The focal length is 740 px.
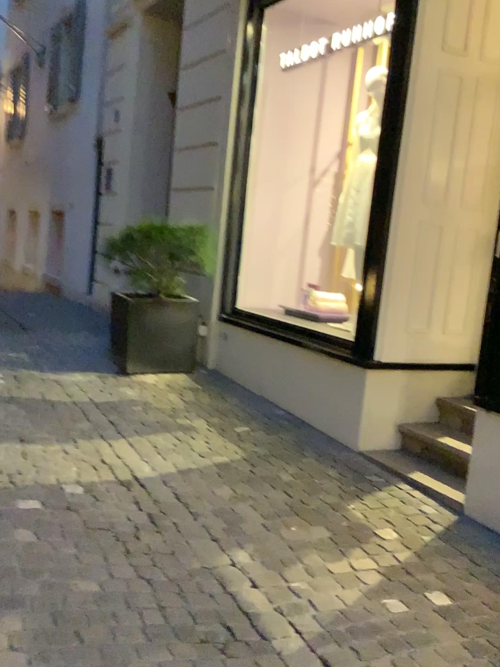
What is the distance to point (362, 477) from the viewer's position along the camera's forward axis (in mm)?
4007

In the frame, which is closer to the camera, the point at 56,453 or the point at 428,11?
the point at 56,453

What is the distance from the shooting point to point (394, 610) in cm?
272

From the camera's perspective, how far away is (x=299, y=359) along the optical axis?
16.2ft

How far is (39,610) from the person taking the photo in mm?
2353

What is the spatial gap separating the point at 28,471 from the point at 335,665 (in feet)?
5.94

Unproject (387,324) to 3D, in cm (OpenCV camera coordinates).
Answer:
(83, -5, 448)

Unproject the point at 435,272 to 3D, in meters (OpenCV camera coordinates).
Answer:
(1.15, -0.38, 4.60)

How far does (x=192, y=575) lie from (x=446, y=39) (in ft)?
11.1

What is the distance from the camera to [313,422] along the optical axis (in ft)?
15.5

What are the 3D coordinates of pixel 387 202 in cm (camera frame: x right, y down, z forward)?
(80, -77, 434)

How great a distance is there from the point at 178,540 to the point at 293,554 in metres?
0.48

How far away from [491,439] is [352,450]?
112 cm

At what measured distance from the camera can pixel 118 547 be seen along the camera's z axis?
9.57ft

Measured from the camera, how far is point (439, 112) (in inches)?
174

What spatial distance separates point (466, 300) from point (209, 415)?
6.08 feet

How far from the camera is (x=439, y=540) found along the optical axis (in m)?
3.32

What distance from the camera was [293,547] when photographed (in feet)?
10.3

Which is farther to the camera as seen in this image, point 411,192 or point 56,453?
point 411,192

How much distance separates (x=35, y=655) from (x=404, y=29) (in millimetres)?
3741
